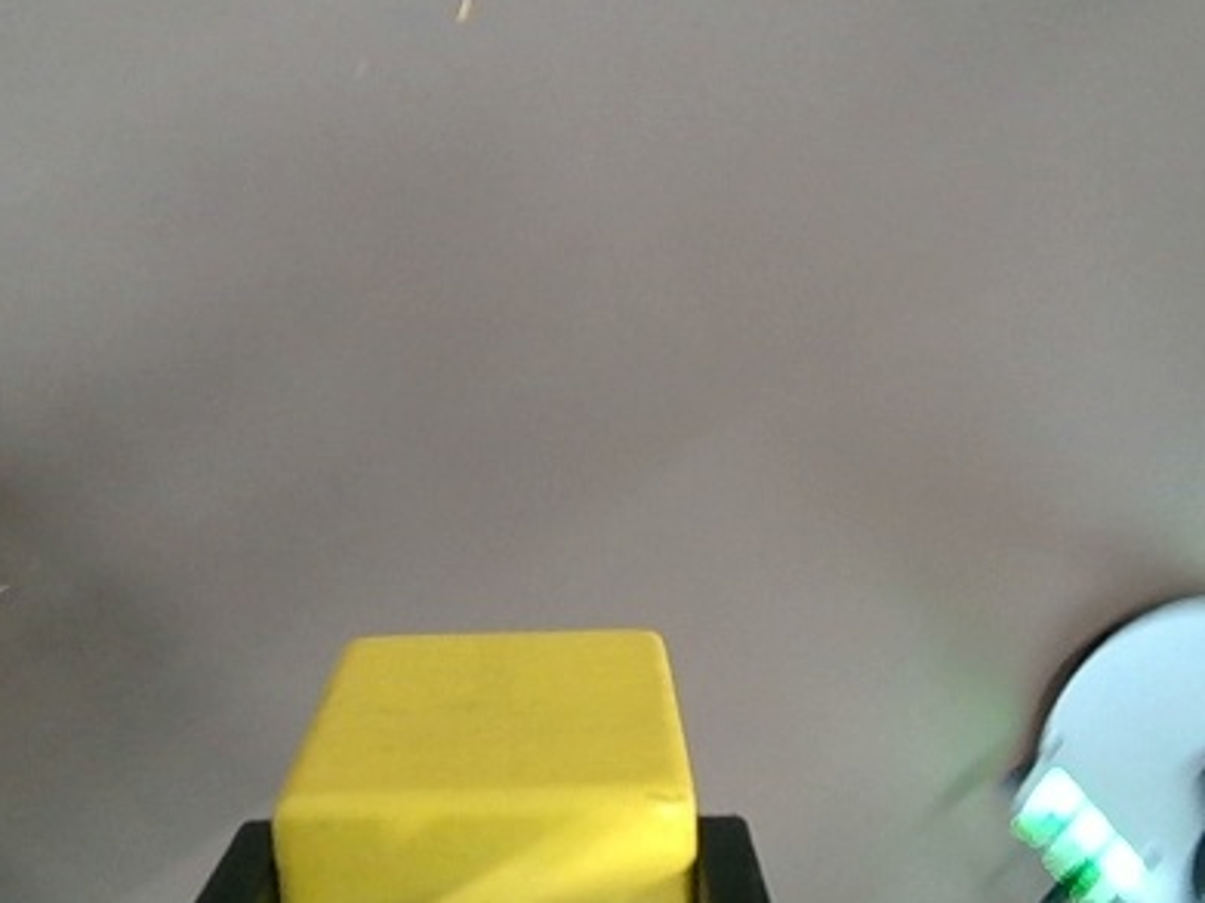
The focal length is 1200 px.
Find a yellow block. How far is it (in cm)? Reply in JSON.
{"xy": [485, 815], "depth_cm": 13.6}
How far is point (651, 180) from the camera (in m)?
0.48
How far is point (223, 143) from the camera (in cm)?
45.1
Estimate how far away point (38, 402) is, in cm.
47.8
